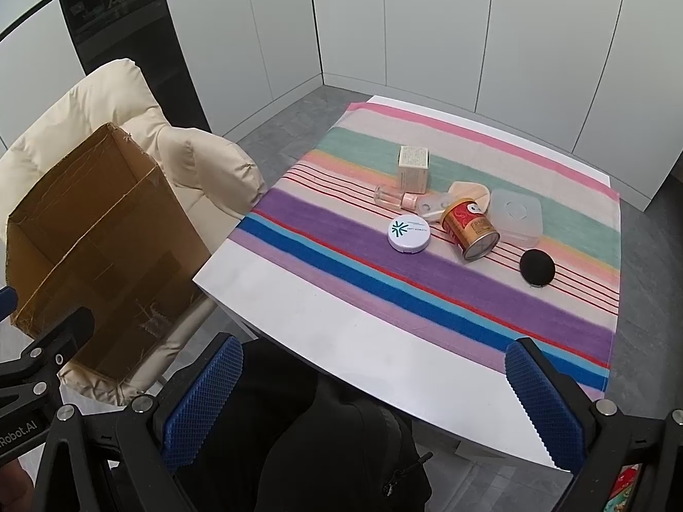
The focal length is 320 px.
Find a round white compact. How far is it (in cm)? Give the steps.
Position in the image: (409, 233)
Edge pixels: (387, 234), (430, 234)
Size in the image = 430 - 387 = 43 px
Real size: about 5.7 cm
Distance = focal length * real size / size in the image = 320 * 5.7 / 43 = 42.4 cm
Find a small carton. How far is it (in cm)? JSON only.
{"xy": [414, 169], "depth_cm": 43.9}
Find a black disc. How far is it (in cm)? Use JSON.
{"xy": [537, 268], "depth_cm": 38.1}
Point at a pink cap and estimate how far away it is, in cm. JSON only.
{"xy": [410, 201], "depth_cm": 44.3}
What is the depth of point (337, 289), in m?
0.387
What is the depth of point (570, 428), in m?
0.059
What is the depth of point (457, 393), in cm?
30.7
